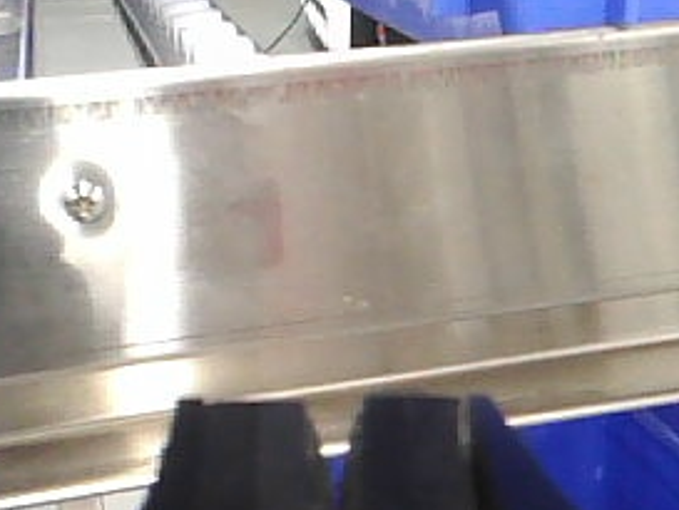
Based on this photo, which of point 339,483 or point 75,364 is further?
point 75,364

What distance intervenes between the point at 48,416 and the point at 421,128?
105 mm

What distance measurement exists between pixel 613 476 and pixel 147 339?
0.74m

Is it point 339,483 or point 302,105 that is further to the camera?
point 302,105

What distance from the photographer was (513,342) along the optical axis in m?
0.29

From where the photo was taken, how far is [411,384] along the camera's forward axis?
0.959 ft

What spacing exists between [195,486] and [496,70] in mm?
197

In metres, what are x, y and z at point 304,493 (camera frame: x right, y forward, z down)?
(-0.003, 0.099, 0.019)

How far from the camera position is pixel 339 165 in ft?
0.91

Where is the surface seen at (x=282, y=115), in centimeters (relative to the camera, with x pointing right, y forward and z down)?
(-1.3, 27.0, -3.1)

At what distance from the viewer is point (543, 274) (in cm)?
29.2

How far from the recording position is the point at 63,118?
25.8 cm

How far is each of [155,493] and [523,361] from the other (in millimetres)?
207

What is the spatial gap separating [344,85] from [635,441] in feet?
2.37

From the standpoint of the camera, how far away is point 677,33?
0.28 m

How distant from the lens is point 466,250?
0.29 meters

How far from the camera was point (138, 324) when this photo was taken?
272 millimetres

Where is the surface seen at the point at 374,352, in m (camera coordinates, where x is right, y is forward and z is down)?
(0.008, 0.287, 0.022)

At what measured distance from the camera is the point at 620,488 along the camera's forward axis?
3.123 feet

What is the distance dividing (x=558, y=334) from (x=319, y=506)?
0.21 metres
